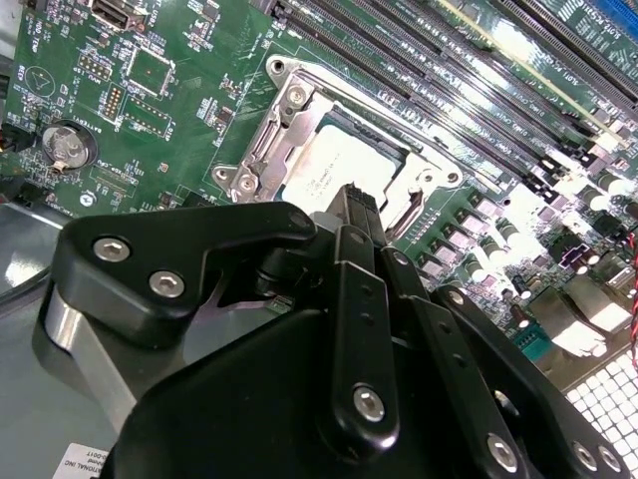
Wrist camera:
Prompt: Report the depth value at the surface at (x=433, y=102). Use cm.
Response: Around 16.9 cm.

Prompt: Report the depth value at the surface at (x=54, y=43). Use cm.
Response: Around 16.0 cm.

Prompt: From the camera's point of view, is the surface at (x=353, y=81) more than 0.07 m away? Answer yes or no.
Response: Yes.

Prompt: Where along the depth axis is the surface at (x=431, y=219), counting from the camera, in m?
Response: Around 0.199 m.

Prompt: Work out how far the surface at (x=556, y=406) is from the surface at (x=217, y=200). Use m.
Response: Around 0.159 m.

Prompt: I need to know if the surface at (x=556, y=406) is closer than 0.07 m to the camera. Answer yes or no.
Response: No.

